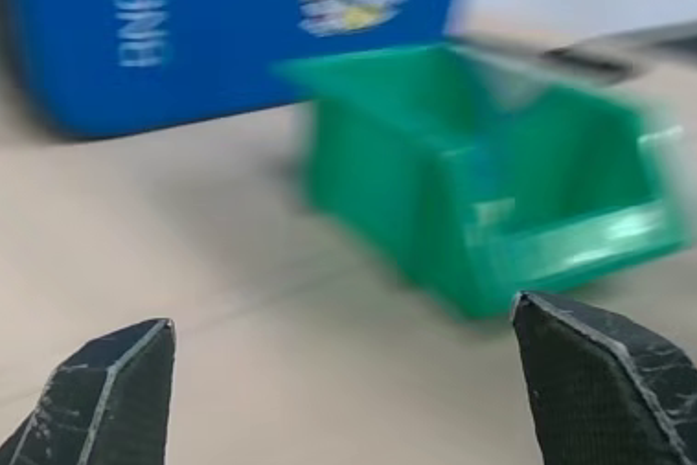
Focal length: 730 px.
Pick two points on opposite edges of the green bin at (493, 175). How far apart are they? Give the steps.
Real size ≈ 16.1 cm
Edge pixels: (310, 198), (665, 154)
Apparent size = √((665 − 310)² + (198 − 154)²) = 358 px
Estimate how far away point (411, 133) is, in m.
0.276
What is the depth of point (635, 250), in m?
0.294
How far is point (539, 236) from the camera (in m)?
0.278
